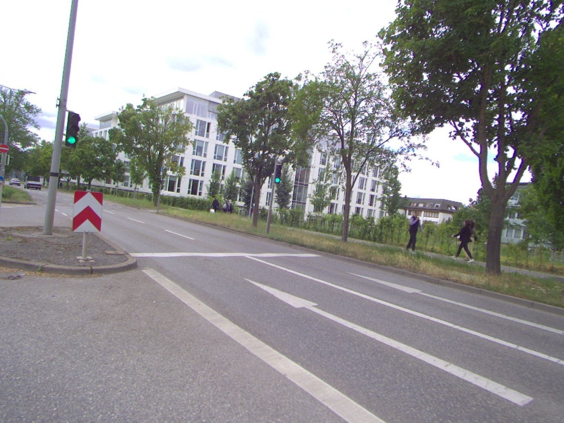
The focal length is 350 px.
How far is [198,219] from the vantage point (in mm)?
22256

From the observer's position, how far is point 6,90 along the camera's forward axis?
39.4 meters

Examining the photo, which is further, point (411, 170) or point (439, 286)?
point (411, 170)

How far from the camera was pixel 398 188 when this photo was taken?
27669mm

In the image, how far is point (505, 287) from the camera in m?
8.83

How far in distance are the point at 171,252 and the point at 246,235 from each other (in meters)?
6.89

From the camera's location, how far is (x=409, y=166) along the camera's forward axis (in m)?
14.9

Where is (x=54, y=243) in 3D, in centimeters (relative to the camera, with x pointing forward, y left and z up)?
(817, 536, -74)

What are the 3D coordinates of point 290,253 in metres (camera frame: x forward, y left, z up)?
(12.08, -0.29, -1.43)

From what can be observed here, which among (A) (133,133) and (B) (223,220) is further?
(A) (133,133)

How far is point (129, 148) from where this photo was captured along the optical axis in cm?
3318

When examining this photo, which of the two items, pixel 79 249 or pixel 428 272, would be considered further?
pixel 428 272

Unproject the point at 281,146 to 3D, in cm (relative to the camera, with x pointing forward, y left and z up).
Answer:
(1790, 3, 320)

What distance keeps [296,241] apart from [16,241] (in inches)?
365

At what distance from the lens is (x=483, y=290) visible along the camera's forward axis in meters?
8.13

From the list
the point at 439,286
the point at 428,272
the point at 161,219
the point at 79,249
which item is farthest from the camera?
the point at 161,219

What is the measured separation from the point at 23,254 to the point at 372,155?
10.8 meters

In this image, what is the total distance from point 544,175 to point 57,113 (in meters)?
17.2

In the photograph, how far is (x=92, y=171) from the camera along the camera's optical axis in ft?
209

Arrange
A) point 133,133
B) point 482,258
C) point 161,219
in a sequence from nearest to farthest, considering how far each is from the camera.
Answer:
point 482,258
point 161,219
point 133,133

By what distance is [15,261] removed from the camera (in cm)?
611

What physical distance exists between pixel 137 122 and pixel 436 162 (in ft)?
89.8

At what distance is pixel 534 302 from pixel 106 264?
343 inches
